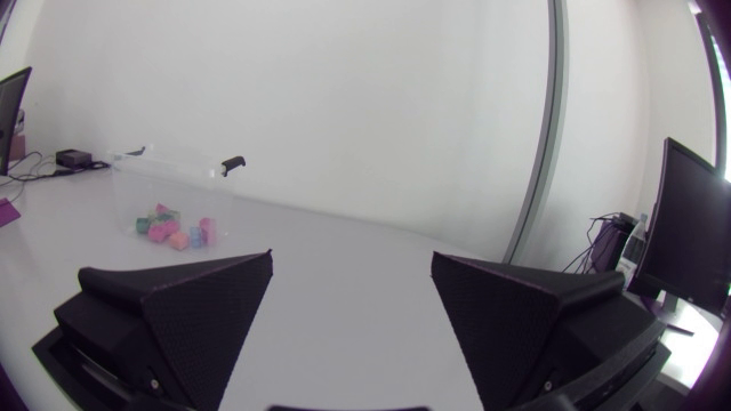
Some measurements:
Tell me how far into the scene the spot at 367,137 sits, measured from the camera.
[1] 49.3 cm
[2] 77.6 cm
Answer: 2
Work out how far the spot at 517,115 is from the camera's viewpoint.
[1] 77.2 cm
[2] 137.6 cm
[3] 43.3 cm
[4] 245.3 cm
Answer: 1
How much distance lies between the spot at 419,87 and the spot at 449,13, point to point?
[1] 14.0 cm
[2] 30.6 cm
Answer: 2
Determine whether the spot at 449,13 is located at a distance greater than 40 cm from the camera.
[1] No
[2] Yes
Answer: 2
